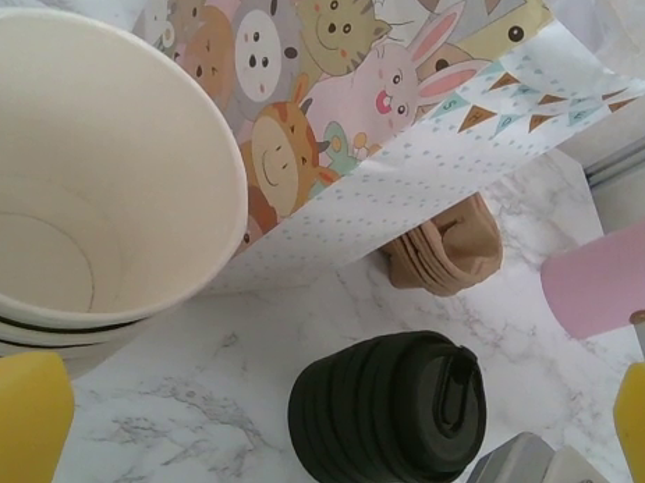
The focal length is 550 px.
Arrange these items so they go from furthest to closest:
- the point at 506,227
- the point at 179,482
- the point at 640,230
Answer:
the point at 506,227, the point at 640,230, the point at 179,482

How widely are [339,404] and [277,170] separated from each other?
0.15 metres

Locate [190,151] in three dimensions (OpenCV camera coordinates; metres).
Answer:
(-0.041, -0.028, 0.171)

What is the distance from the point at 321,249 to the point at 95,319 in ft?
0.68

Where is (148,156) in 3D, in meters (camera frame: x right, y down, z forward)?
(-0.057, -0.028, 0.180)

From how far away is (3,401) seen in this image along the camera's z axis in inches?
3.12

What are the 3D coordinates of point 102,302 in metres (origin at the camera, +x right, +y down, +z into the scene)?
(-0.087, 0.024, 0.220)

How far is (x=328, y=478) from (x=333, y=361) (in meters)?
0.07

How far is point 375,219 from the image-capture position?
306mm

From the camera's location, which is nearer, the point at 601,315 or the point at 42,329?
the point at 42,329

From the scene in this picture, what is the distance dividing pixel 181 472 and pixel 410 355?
0.14 metres

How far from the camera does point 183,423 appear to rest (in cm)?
32.1

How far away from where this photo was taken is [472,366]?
33.4 cm

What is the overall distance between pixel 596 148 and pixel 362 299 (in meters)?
0.66

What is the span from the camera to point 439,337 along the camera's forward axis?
33.4cm

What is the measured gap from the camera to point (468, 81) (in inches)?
7.63

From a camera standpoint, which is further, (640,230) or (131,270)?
(640,230)

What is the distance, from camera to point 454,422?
1.044 feet

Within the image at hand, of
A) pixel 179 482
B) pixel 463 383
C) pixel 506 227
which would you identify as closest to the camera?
pixel 179 482

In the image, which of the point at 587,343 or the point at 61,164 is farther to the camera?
the point at 587,343

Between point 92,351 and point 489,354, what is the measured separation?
1.475 ft

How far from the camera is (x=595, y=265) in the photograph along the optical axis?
0.61 meters

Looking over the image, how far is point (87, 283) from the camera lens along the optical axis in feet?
0.73
